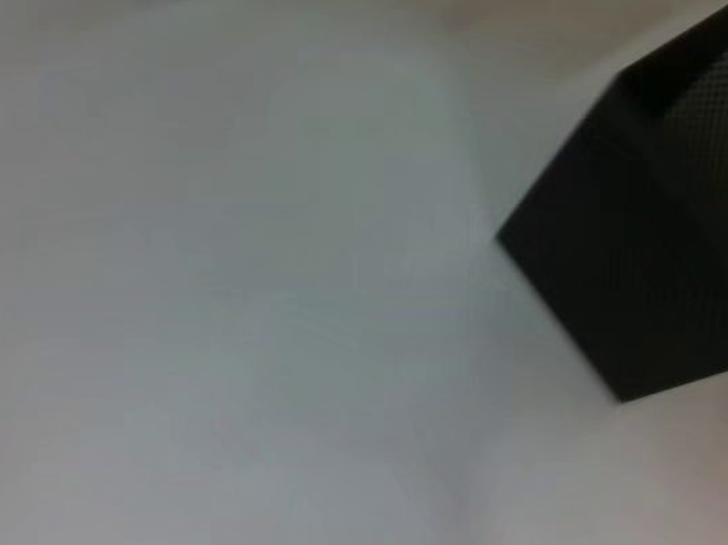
Measured in 3D, the distance from the surface at 7,440 to the surface at 422,169 is 6.3 inches.
The camera's distance to the surface at 107,274 comes out to 10.7 inches.
The range from the camera to the surface at 7,440 is 10.1 inches.
In camera coordinates, the surface at 318,536 has a depth of 10.1 inches.
Measured from the camera, the surface at 255,521 is 10.1 inches away.
By my estimate, the surface at 12,340 is 10.4 inches from the camera.
